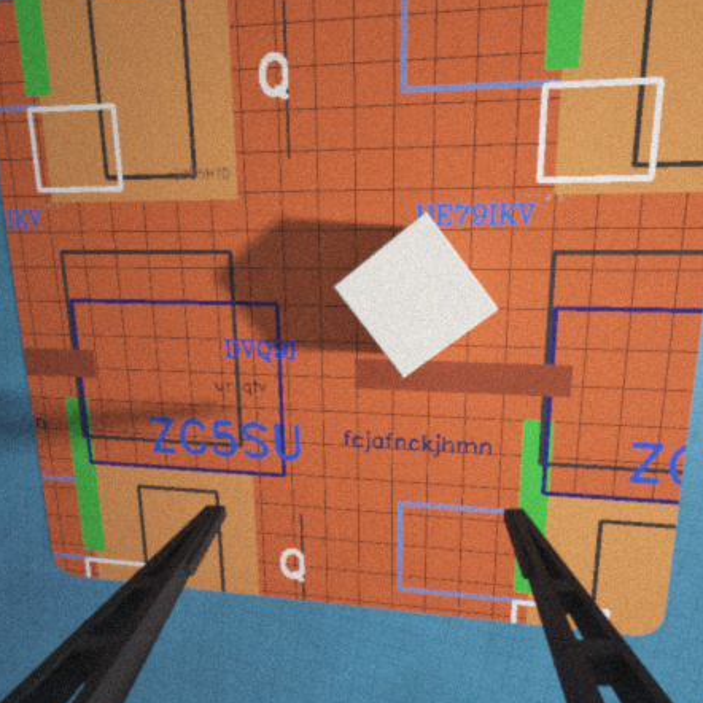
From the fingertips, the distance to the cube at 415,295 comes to 3.3 inches.
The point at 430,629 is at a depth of 9.5 inches.
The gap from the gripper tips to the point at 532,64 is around 8.3 inches.
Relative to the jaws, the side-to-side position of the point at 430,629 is 1.2 inches to the right.
